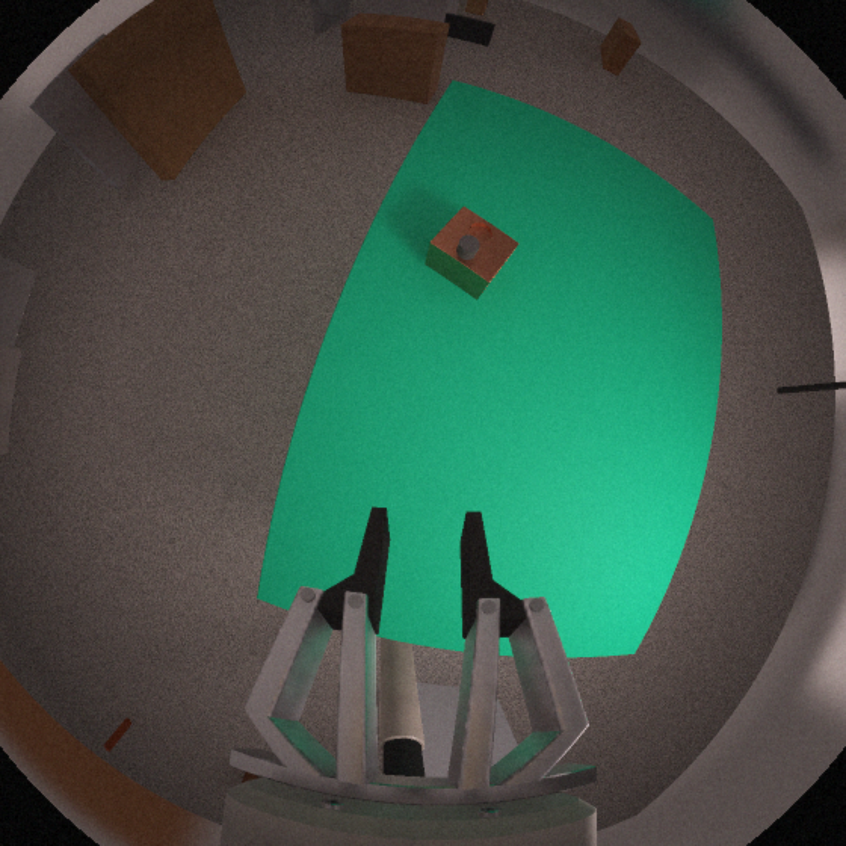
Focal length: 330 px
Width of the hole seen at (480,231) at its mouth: 3.3 cm
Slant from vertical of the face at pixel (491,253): 90°
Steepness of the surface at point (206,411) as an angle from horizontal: 0°
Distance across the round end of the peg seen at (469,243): 2.6 cm
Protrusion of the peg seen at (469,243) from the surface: 2.2 cm
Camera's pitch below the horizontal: 85°
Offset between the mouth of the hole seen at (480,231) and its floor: 0.8 cm
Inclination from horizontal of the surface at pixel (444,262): 89°
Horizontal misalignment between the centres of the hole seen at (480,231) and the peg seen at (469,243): 4.2 cm
